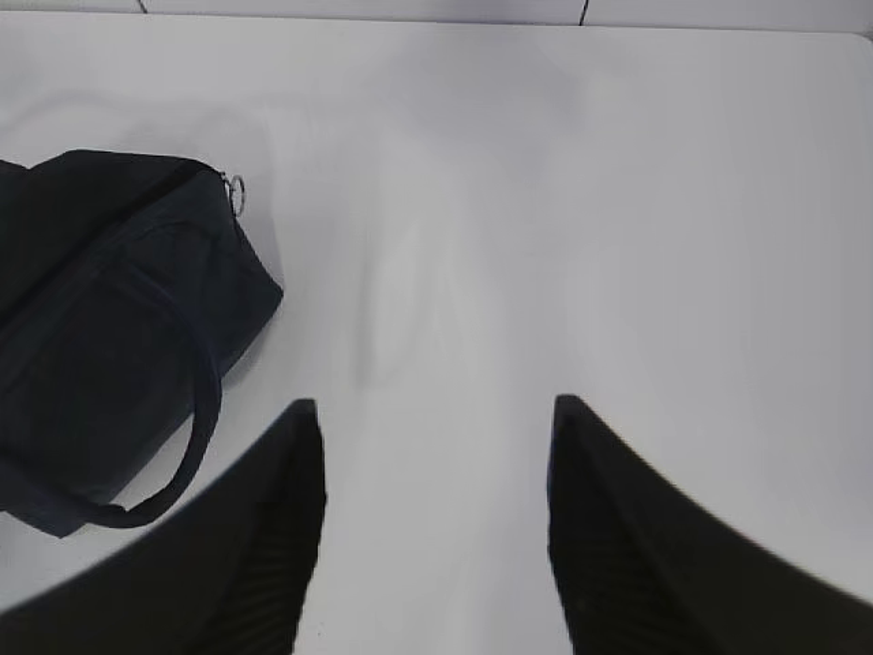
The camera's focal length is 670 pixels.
[INFO] the lunch bag @ (109,328) left/right of gripper: Left
